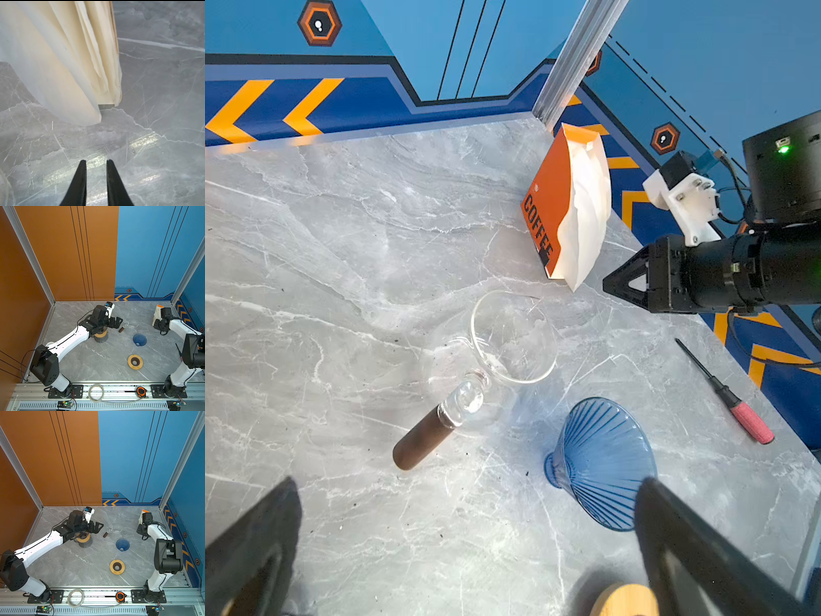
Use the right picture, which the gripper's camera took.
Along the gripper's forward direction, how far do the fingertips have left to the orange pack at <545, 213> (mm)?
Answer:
402
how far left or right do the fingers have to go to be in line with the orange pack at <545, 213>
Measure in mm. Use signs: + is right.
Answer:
106
